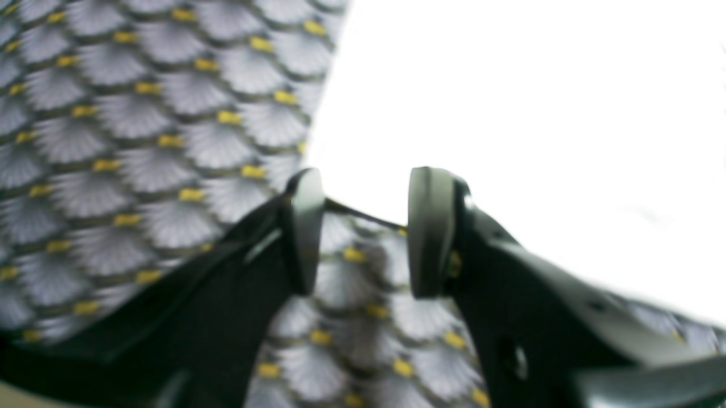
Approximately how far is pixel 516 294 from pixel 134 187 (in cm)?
15.4

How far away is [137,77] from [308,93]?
78mm

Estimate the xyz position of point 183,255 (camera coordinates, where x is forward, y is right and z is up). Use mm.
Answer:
(133, -80, -21)

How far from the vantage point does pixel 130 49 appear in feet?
0.468

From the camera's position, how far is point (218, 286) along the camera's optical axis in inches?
2.52

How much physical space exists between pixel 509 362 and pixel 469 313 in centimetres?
1.8

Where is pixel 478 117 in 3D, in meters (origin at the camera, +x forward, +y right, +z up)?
(0.154, 0.055, 0.045)

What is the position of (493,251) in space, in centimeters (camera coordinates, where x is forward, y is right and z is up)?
(7.4, 3.0, -1.1)

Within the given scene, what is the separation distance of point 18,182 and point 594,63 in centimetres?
28.4

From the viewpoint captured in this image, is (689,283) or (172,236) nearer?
(172,236)

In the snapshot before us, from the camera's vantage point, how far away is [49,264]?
12.7cm

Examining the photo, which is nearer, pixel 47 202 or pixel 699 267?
pixel 47 202

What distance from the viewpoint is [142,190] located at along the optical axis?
13.5 cm

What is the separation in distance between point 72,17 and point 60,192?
0.278 ft

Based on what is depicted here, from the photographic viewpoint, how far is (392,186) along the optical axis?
0.146 metres

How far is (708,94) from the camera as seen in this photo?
0.170 meters

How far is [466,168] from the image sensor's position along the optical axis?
0.494ft

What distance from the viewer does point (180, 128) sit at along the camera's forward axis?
0.140m

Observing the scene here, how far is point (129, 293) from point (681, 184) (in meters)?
0.273

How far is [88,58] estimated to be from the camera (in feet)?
0.461
